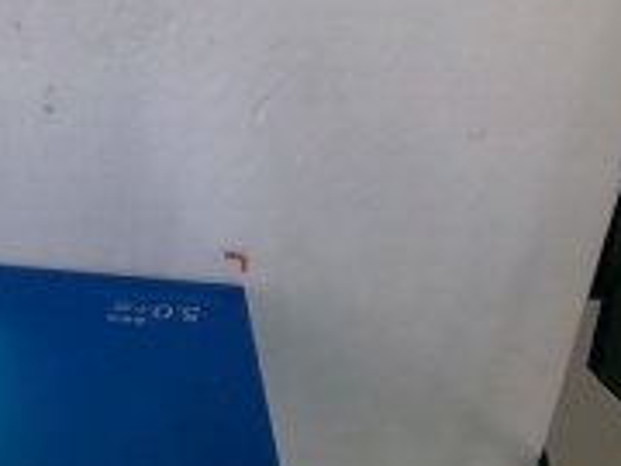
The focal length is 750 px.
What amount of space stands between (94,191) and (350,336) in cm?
12.1

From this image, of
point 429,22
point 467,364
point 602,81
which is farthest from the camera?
point 467,364

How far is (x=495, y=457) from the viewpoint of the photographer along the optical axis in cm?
35.6

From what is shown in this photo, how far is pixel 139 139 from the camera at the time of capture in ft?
0.888

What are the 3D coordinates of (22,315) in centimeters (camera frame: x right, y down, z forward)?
(-9.9, 2.9, 24.5)

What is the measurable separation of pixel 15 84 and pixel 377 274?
15.9 cm

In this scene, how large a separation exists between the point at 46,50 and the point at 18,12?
1.6cm

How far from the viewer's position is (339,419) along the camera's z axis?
0.333 m

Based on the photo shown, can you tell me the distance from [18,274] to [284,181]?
0.352ft

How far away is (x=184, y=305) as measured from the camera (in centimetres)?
27.4

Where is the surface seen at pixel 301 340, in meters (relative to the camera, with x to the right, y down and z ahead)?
(-0.005, 0.044, 0.315)

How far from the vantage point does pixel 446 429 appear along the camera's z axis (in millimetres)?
345

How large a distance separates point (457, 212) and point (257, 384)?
0.383 feet

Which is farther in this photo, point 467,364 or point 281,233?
point 467,364

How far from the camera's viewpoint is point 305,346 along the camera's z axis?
1.037ft

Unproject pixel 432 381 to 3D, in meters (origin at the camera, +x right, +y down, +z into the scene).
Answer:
(0.050, 0.063, 0.335)

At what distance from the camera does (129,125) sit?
0.879ft

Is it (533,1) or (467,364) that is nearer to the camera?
(533,1)

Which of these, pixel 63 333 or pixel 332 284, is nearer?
pixel 63 333

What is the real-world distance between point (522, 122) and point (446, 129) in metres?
0.029

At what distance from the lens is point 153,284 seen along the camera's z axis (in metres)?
0.284

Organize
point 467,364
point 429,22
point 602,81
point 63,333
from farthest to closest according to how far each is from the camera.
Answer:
point 467,364 → point 602,81 → point 429,22 → point 63,333

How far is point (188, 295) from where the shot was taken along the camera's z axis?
28.3cm
